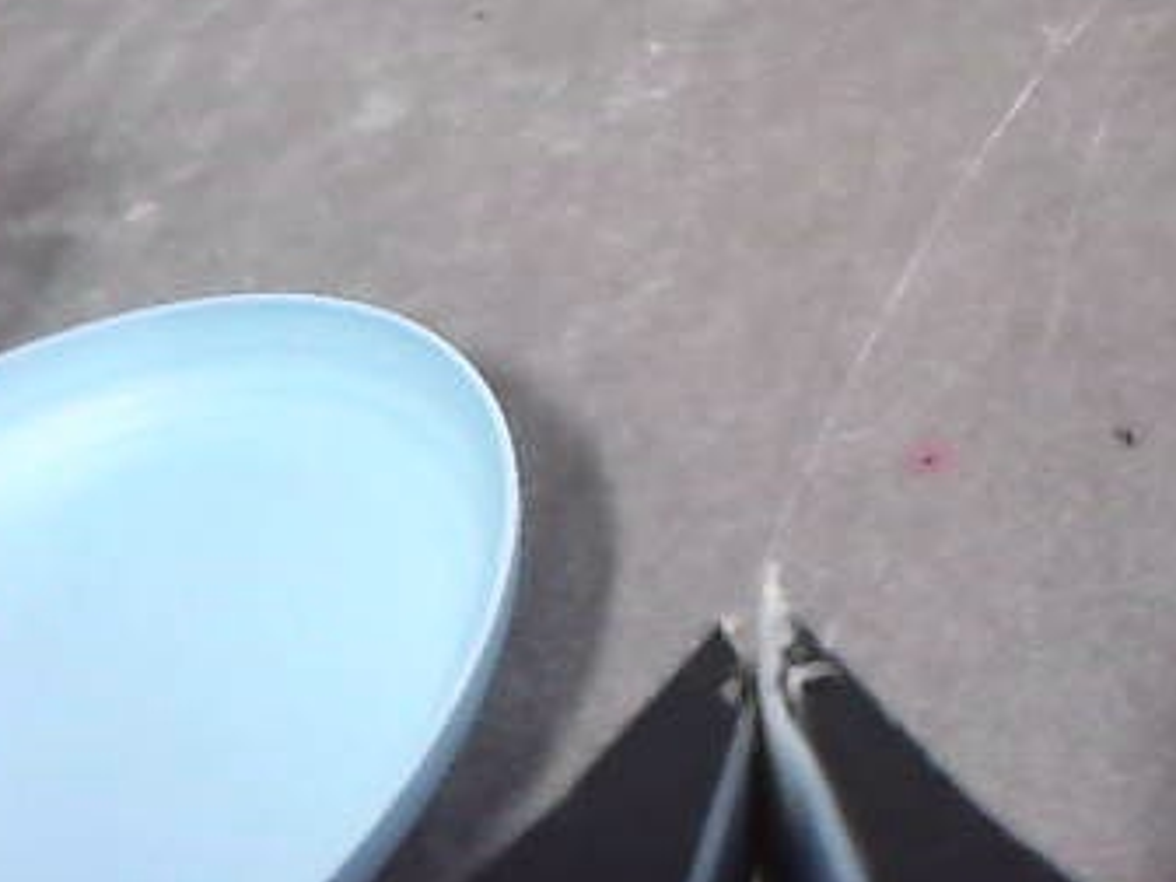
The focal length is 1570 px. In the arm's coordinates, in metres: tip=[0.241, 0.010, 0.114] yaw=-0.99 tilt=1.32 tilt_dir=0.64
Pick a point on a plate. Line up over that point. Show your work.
Plate: at (92, 659)
Spot straight below the gripper: below the image
Offset right in the image ~ -0.156 m
Offset up in the image ~ 0.123 m
Image right, in the arm's axes = (cos(yaw), sin(yaw)) = (cos(-0.99), sin(-0.99)) = (0.549, -0.836)
Image up, in the arm's axes = (-sin(yaw), cos(yaw)) = (0.836, 0.549)
Move = offset right * image right + offset up * image up = -0.156 * (0.549, -0.836) + 0.123 * (0.836, 0.549) = (0.017, 0.198) m
Target = tip + move = (0.241, 0.010) + (0.017, 0.198) = (0.258, 0.208) m
Distance to move = sqrt(0.017**2 + 0.198**2) = 0.199 m
Lined up before moving (within 0.02 m)? 0.199 >= 0.02, so no
